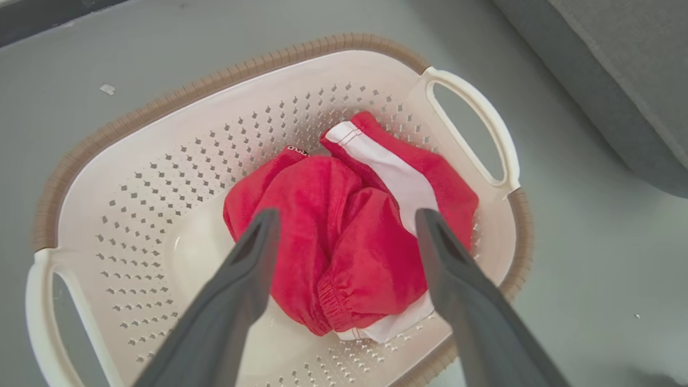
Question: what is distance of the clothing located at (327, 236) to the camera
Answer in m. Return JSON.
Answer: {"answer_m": 0.291}

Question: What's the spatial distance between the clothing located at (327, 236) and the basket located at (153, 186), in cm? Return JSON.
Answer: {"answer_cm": 14.9}

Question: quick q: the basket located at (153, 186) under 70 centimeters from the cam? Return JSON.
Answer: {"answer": true}

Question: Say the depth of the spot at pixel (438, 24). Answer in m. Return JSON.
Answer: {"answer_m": 0.481}

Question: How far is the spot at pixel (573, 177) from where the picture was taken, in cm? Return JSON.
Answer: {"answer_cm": 44.5}

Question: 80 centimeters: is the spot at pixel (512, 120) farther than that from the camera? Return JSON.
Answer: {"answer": false}

